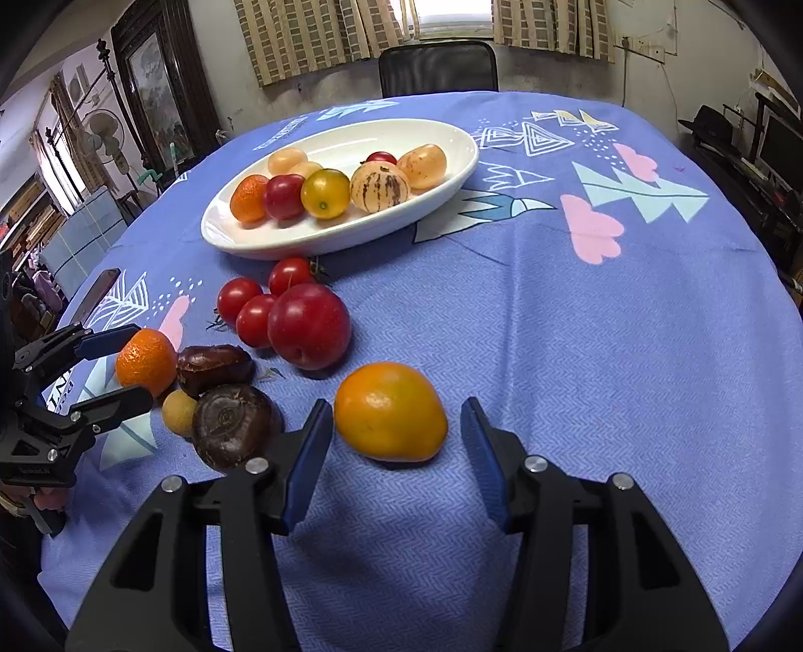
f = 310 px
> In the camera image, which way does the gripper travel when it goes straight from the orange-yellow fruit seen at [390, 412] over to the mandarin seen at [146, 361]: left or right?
left
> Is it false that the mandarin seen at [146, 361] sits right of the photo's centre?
yes
